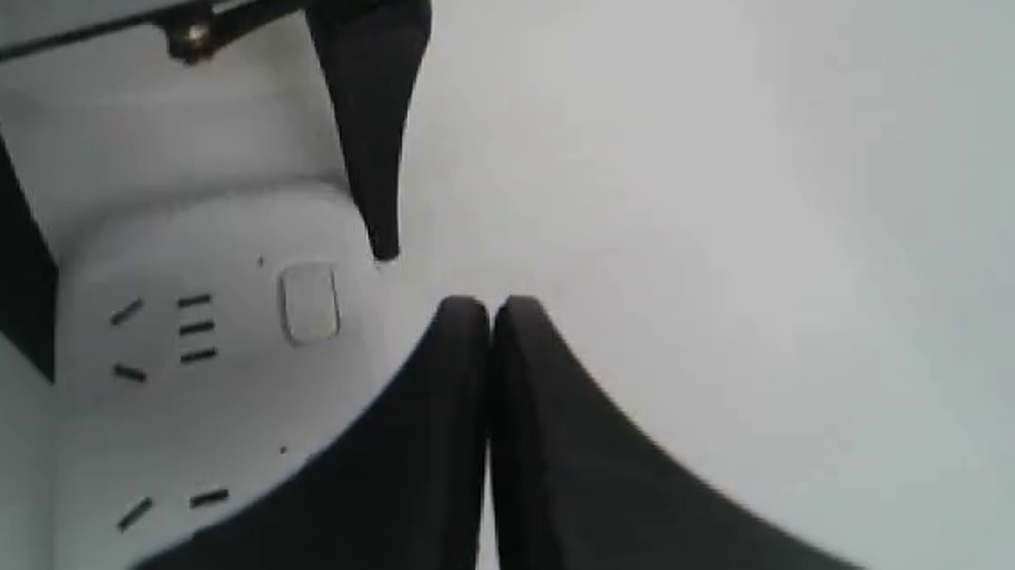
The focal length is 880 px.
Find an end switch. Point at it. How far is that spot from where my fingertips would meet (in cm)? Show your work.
Where the fingertips would meet: pixel (490, 403), depth ≈ 12.0 cm
End switch: pixel (311, 301), depth ≈ 20.6 cm
Ahead = object depth - fingertip depth = 20.6 - 12.0 = 8.6 cm
Right of the fingertips ≈ -4.1 cm
Down from the fingertips ≈ 0.0 cm
Total distance = √(ahead² + right² + down²) = √(8.6² + (-4.1)² + 0.0²) = 9.5 cm
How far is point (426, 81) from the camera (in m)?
0.274
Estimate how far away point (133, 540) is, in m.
0.181
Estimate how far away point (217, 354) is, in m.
0.199
